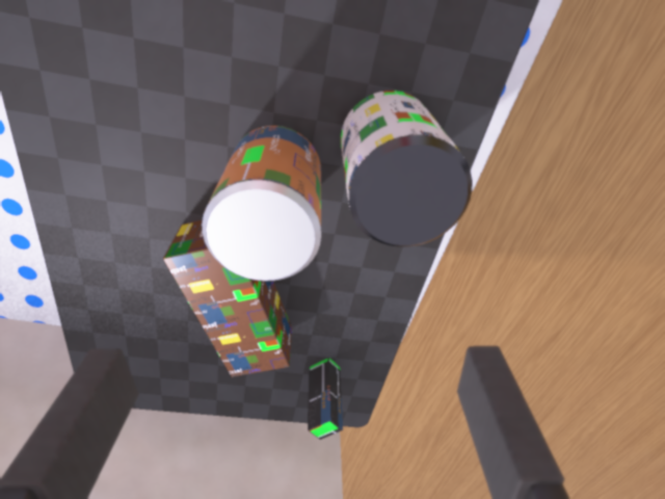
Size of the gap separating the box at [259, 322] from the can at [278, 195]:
0.014 meters
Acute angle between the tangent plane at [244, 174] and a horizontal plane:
90°
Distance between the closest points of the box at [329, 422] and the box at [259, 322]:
0.064 meters
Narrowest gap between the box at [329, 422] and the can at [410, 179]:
0.232 meters
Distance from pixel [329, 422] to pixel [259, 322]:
0.134 meters
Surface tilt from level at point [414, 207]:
0°
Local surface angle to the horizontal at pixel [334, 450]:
90°
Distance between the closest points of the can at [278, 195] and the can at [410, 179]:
0.020 meters
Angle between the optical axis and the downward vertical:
34°
